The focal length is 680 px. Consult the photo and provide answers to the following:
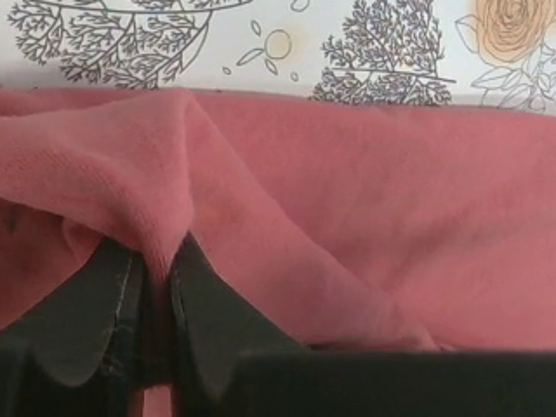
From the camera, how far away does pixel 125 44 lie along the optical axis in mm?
174

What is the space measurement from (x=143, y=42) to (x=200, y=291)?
0.098 meters

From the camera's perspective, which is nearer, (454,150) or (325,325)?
(325,325)

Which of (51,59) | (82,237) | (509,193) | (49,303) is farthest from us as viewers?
(509,193)

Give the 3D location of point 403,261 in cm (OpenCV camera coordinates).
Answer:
(4.0, 1.7, 23.4)

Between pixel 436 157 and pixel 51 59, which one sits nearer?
pixel 51 59

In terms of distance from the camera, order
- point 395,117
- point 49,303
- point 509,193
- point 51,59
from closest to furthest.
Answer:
point 49,303 → point 51,59 → point 395,117 → point 509,193

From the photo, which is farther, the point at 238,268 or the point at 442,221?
the point at 442,221

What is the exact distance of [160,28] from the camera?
0.586ft

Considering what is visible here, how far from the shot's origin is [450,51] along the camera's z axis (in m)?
0.240

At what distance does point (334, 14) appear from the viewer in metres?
0.209

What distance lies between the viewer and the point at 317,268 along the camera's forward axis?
0.660 ft

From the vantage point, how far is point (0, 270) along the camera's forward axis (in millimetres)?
144

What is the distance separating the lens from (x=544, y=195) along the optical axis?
0.261 m

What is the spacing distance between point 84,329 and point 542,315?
0.234 m

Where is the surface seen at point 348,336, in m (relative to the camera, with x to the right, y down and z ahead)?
(0.020, 0.037, 0.210)

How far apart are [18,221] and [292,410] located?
4.63 inches

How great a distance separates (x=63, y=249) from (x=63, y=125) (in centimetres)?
3.0

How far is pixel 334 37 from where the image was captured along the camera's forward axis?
211 millimetres

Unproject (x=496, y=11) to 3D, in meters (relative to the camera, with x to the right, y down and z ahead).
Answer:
(0.075, -0.069, 0.246)

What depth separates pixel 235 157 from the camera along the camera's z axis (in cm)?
17.3

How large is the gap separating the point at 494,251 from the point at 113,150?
0.166 meters
